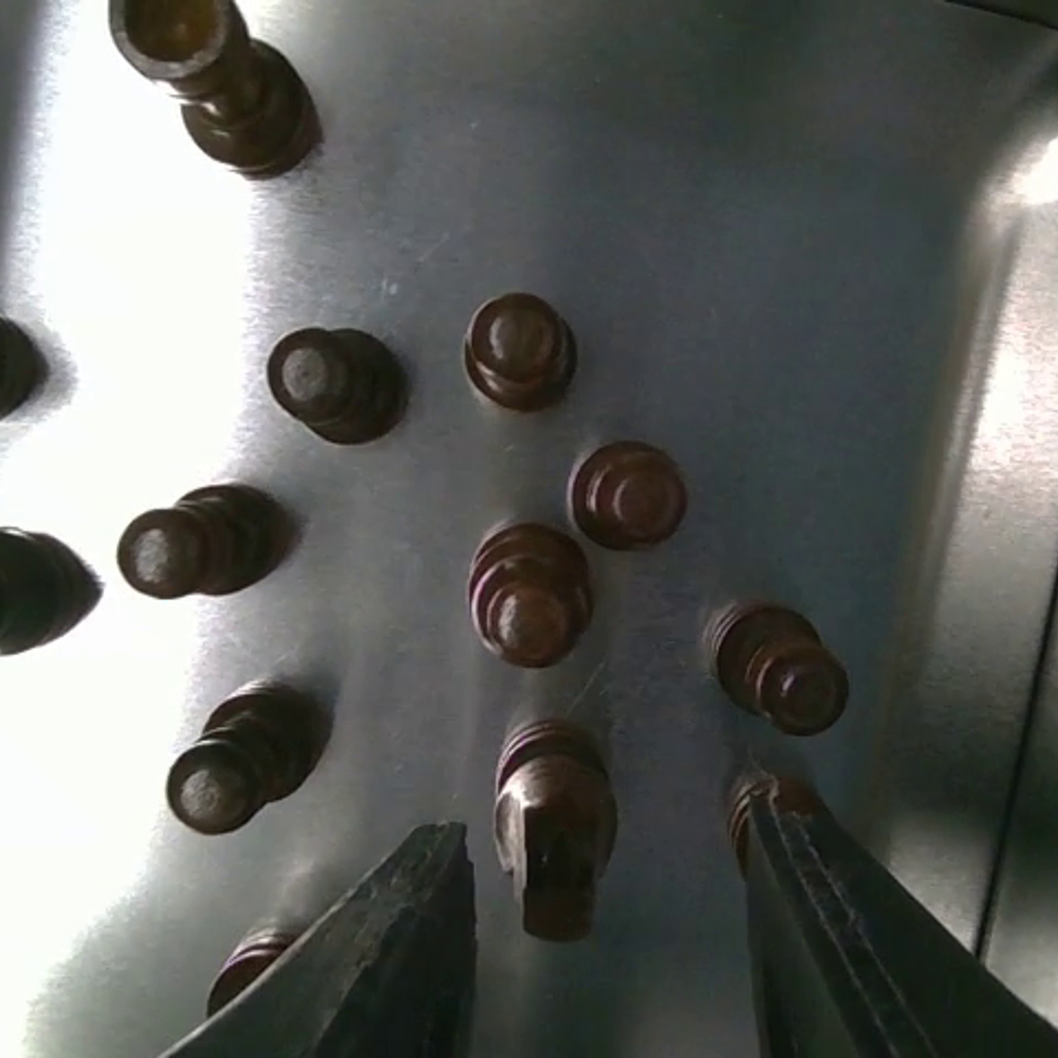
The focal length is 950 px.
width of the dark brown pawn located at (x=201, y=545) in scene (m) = 0.014
